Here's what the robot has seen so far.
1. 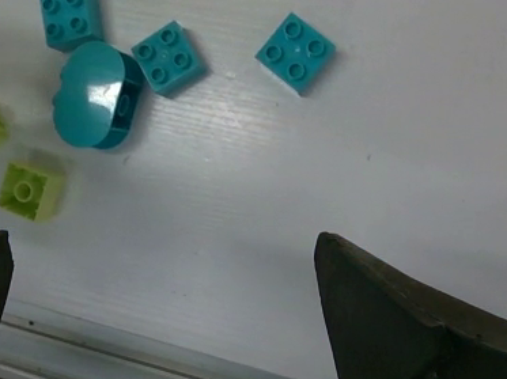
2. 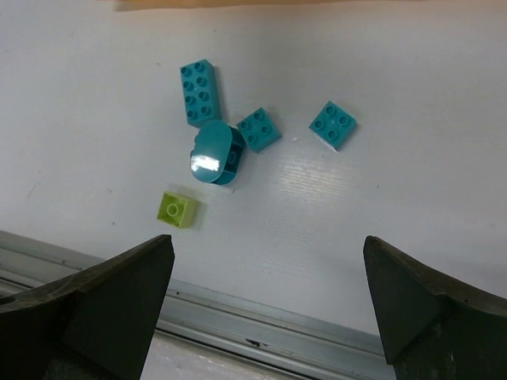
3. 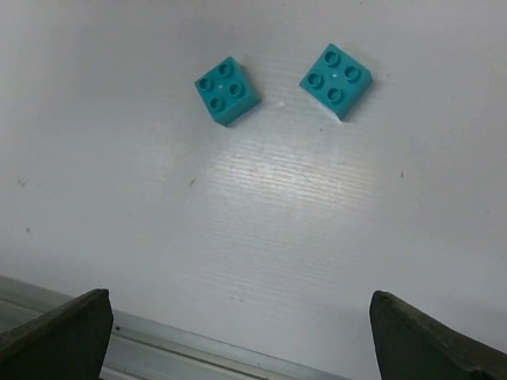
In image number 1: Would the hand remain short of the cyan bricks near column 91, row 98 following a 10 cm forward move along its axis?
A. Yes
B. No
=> A
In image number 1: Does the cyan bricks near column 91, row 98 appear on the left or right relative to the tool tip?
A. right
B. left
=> B
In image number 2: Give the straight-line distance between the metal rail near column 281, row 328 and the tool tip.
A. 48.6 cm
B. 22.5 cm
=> B
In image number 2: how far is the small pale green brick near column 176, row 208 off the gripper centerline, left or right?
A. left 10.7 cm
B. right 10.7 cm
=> A
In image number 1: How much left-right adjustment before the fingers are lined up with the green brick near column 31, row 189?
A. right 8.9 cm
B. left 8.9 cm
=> B
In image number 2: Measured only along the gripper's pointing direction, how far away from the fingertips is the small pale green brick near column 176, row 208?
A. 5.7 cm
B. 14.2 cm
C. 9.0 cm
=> B
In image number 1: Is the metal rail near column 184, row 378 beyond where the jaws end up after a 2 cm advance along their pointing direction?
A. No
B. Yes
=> B
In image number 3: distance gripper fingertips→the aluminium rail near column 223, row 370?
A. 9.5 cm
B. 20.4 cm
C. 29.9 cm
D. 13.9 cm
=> B
